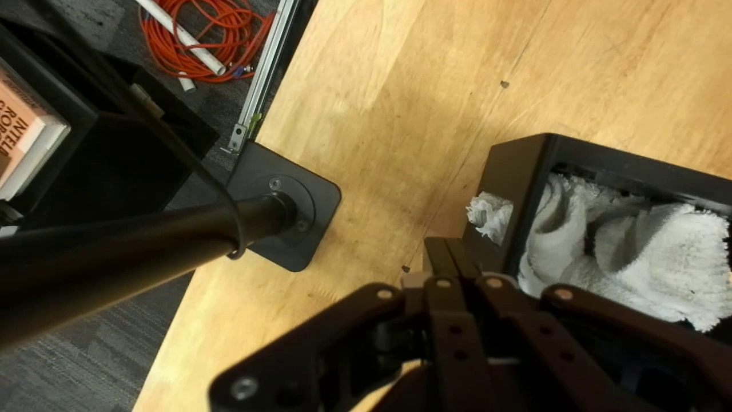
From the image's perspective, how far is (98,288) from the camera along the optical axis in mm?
129

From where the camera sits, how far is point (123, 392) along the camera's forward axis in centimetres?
137.1

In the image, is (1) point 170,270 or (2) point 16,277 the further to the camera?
(1) point 170,270

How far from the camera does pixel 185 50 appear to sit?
1156mm

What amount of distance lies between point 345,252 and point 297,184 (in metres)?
0.064

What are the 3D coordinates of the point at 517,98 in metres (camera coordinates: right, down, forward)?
(0.107, -0.079, 0.301)

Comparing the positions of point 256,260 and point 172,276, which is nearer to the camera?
point 172,276

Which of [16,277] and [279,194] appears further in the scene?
[279,194]

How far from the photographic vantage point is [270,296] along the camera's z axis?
1.104 ft

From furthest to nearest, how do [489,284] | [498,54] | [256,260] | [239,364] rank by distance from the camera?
[256,260], [498,54], [489,284], [239,364]

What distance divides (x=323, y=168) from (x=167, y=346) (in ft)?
0.656

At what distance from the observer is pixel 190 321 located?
346mm

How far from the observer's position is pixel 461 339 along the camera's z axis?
0.310ft

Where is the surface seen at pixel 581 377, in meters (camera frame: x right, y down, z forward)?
(0.041, 0.032, 0.081)

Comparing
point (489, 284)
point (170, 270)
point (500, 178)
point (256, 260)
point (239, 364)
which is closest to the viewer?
point (239, 364)

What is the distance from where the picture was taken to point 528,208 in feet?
0.592

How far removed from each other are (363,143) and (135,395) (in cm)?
145.2

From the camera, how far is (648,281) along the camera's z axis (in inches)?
7.57

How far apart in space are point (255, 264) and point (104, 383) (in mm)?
1396

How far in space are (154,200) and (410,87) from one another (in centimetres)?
103.9

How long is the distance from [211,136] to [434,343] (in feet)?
4.053

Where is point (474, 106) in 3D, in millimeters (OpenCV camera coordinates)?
(78, -74, 305)

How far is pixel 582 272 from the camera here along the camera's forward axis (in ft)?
0.695
